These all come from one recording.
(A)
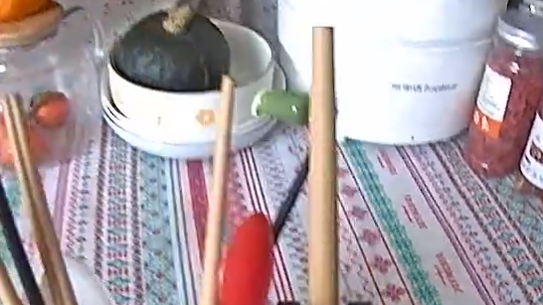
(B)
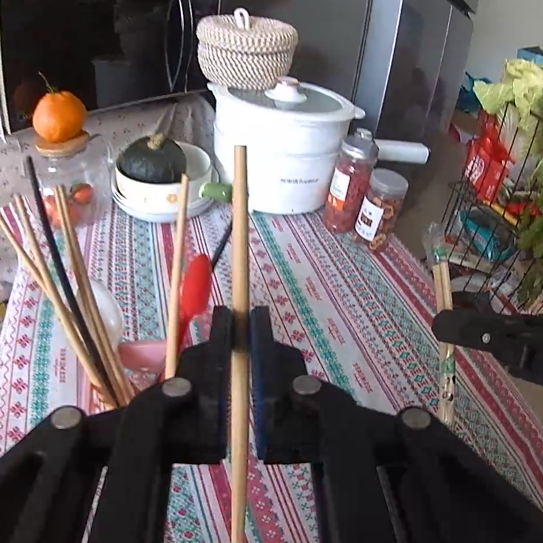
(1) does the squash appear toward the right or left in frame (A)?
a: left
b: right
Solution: a
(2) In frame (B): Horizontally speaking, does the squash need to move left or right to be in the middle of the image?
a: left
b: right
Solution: b
